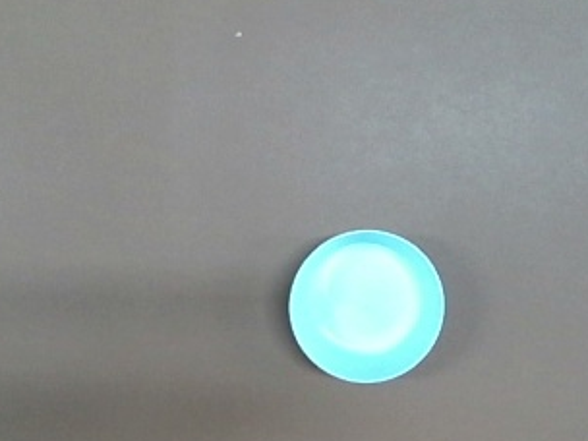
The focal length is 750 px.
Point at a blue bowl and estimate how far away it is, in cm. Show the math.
Position in the image: (364, 306)
Edges: (289, 307), (445, 307)
Apparent size = 445 - 289 = 156 px
True size ≈ 12.6 cm
Distance = focal length · true size / apparent size = 750 · 12.6 / 156 = 60.6 cm
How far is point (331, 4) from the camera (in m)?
0.588
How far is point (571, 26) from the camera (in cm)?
58.5
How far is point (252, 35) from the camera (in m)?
0.594
